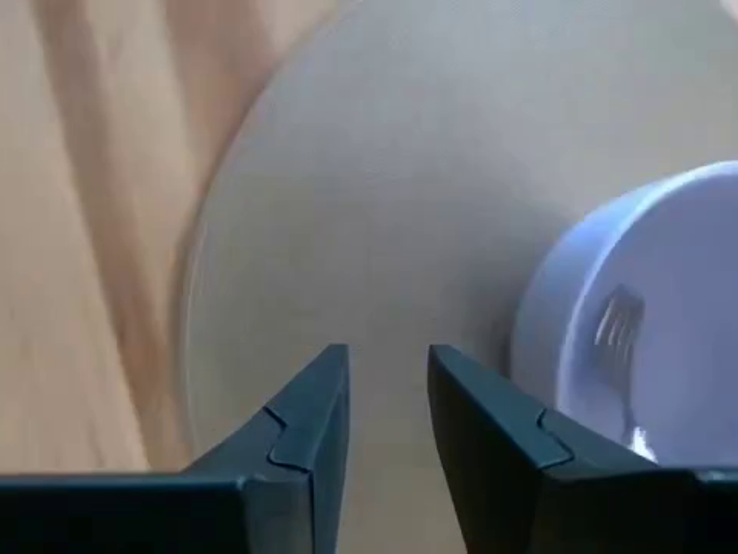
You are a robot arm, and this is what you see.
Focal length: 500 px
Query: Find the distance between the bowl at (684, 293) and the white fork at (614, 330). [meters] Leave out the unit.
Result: 0.035
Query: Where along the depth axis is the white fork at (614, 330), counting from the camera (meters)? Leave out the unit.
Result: 0.254
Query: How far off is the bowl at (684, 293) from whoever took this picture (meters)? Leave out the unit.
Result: 0.243
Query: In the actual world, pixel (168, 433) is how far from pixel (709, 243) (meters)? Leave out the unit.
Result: 0.239
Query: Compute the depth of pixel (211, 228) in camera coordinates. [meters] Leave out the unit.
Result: 0.196
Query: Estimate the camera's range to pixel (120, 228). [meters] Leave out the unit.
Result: 0.187
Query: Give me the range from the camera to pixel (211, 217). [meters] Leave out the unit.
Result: 0.196
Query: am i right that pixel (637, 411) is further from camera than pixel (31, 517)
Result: yep
